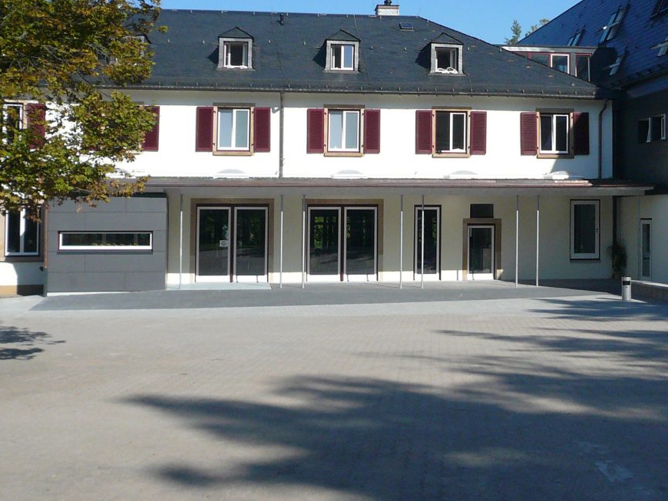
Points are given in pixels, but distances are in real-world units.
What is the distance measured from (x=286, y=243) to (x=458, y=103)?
7116mm

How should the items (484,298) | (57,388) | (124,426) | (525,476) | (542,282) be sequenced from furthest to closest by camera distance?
(542,282) → (484,298) → (57,388) → (124,426) → (525,476)

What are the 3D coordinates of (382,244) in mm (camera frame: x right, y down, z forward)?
(1584, -206, 29632)

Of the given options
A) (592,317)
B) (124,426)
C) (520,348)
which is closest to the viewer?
(124,426)

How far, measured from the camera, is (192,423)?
33.0 ft

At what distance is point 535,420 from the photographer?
9734 mm

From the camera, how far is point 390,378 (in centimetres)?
1252

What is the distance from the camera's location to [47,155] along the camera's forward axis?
12318 millimetres

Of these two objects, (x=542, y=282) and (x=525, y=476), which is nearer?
(x=525, y=476)

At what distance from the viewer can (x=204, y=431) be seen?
967 cm

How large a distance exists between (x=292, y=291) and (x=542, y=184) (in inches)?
341

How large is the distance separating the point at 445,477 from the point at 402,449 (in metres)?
1.04

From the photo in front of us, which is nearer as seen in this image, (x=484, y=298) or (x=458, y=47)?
(x=484, y=298)

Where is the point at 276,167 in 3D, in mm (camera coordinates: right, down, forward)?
(-1766, -2603, 28862)

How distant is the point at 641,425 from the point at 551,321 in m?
10.0

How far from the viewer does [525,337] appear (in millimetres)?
16765

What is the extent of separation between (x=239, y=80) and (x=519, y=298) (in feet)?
36.4

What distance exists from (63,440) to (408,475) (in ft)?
12.0

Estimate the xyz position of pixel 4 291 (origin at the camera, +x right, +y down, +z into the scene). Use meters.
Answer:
(-9.45, 1.12, 27.81)

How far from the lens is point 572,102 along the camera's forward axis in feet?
96.5

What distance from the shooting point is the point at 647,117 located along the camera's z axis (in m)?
27.9

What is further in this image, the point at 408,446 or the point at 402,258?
the point at 402,258

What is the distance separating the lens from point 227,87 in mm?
28191
